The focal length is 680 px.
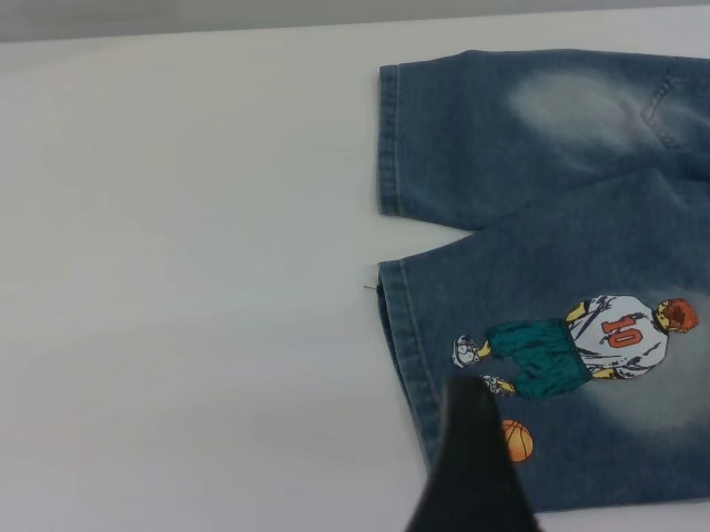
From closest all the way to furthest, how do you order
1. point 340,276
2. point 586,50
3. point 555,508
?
point 555,508
point 340,276
point 586,50

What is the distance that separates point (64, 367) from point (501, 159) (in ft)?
1.252

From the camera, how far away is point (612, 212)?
0.540m

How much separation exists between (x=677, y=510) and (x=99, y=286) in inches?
16.82

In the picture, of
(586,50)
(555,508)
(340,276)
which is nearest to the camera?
(555,508)

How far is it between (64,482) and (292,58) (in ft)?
1.466

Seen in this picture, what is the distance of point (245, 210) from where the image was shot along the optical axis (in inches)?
22.33

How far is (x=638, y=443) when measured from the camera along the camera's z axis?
1.408ft

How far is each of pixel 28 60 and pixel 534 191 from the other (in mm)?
509

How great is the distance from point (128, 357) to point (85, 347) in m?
0.032

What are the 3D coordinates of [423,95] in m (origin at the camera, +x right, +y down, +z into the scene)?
(0.057, -0.169, 0.643)

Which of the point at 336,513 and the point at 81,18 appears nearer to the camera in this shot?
the point at 336,513

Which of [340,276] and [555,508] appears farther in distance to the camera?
[340,276]

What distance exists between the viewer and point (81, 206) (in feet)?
1.866

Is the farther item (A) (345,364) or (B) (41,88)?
(B) (41,88)

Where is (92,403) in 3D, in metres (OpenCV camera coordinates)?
(-0.182, 0.088, 0.463)

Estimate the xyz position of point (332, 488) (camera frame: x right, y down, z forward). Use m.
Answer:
(-0.019, 0.136, 0.431)

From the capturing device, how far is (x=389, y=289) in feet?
1.682

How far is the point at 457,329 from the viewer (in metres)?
0.487

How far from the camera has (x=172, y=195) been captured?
1.892 ft

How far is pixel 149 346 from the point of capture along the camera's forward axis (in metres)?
0.490

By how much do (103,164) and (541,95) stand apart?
1.310ft

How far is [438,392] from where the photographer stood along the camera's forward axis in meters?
0.458
